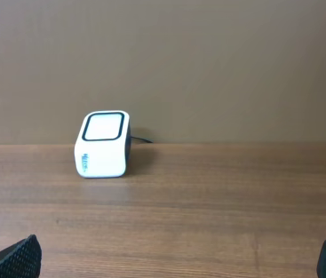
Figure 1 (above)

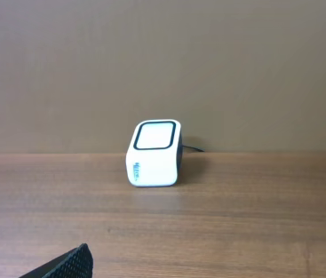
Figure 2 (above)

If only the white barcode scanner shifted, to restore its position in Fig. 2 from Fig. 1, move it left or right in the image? right
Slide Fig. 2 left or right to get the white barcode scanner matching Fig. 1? left
